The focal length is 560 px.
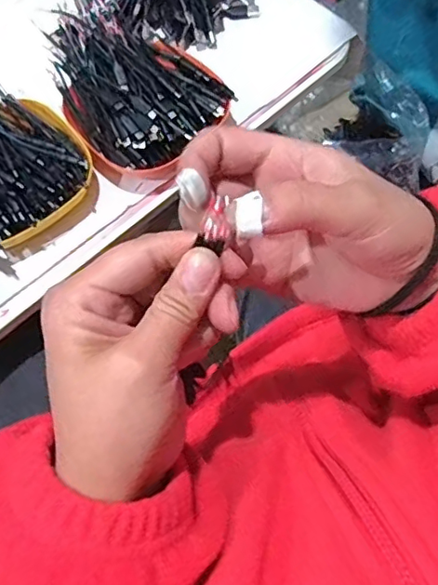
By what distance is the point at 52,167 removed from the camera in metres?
0.469

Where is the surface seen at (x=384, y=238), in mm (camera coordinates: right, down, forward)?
(72, -24, 243)

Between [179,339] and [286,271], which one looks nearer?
[179,339]

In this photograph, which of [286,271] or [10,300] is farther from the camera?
[10,300]

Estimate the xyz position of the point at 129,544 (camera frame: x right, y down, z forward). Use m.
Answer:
(-0.036, 0.100, 0.229)

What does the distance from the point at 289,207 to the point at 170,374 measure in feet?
0.269

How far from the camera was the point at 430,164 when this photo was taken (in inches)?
39.33

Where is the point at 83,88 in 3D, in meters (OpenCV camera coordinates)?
(-0.122, -0.183, 0.495)

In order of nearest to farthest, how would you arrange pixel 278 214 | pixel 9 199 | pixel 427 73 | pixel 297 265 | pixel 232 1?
pixel 278 214 → pixel 297 265 → pixel 9 199 → pixel 232 1 → pixel 427 73

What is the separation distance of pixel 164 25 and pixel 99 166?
0.569ft

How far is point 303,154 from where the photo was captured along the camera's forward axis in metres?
0.261

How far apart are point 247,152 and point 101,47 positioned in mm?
308

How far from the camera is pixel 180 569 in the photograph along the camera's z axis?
0.242 m

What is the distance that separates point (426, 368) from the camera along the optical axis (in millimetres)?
290

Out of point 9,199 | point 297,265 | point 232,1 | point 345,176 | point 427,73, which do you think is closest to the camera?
point 345,176

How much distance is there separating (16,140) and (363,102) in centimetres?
66.2

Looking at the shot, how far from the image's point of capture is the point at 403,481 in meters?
0.268

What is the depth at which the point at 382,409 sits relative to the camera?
1.169ft

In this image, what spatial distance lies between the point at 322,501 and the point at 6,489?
0.474ft

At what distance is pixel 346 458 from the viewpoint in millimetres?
299

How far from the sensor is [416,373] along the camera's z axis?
294 millimetres

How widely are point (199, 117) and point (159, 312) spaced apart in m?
0.298
